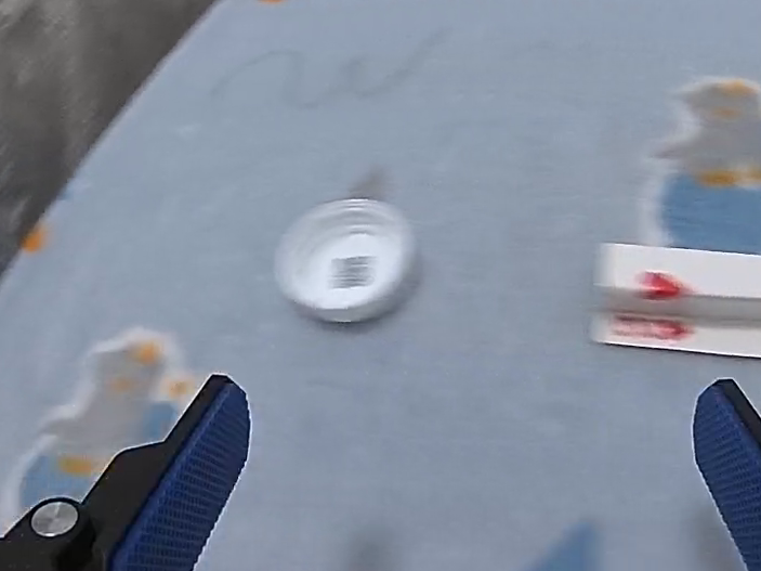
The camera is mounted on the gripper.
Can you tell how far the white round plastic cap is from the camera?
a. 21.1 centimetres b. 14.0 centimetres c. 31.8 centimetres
a.
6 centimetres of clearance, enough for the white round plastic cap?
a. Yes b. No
a.
